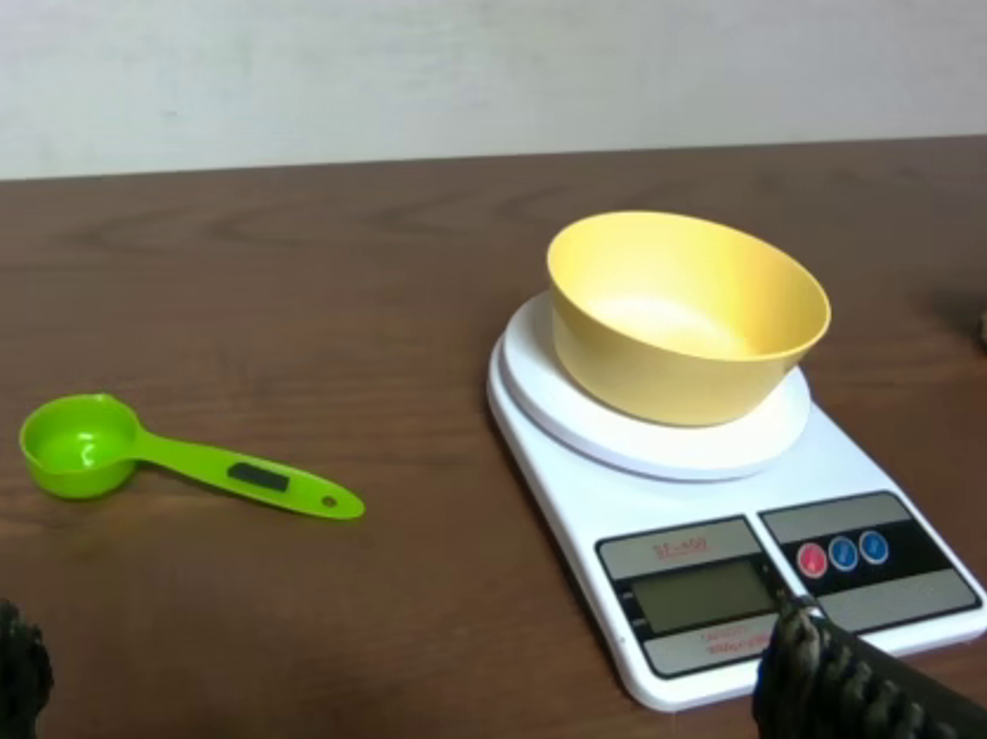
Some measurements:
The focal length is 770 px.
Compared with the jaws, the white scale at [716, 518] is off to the right.
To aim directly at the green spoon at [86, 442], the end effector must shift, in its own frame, down.
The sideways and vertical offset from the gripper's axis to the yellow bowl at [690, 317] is 13.9 centimetres to the right and 6.4 centimetres down.
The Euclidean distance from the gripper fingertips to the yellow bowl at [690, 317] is 32.2 centimetres.
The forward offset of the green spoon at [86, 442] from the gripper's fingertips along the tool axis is 21.1 centimetres.
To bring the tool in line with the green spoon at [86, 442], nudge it left.
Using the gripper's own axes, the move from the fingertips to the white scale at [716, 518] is 12.2 centimetres to the right, 10.8 centimetres down and 17.8 centimetres forward.
